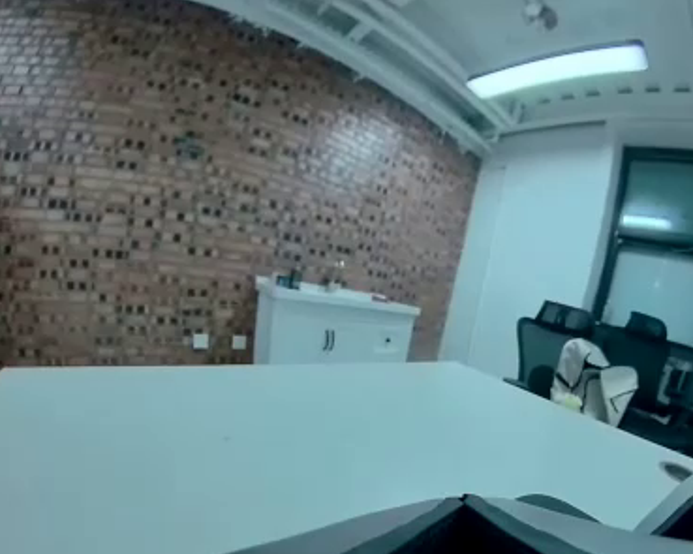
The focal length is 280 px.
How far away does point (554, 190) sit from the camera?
197.5 centimetres

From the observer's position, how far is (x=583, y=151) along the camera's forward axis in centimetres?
181.8

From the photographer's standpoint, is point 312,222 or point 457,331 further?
point 457,331

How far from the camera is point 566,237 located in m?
1.811

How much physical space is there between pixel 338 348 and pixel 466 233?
1.808 meters

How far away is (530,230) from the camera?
2.109 m

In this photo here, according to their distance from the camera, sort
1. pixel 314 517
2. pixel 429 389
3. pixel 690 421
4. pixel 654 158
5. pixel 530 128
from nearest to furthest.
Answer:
pixel 314 517 < pixel 429 389 < pixel 690 421 < pixel 654 158 < pixel 530 128

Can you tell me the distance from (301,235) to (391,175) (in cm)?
87.3

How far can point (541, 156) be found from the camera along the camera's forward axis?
2153mm

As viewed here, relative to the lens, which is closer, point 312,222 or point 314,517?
point 314,517

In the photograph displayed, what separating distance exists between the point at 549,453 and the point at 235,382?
1.317 ft

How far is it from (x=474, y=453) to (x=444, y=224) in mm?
2615

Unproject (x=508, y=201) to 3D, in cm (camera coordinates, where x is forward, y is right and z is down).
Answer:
(237.2, 140.2, -76.5)

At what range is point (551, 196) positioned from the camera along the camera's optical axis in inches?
78.74

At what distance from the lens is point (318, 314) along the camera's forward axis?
1678mm

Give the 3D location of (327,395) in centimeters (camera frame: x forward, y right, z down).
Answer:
(35.6, -3.0, 14.8)

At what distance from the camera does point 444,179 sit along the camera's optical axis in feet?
8.489

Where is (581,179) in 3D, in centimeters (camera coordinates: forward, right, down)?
(179.0, 174.2, -91.7)

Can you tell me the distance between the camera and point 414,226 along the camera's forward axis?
2.489 m

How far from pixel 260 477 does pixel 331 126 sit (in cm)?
225.3

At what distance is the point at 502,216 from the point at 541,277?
731 mm

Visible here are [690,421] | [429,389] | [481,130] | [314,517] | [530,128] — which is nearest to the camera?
[314,517]

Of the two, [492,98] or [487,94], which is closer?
[487,94]
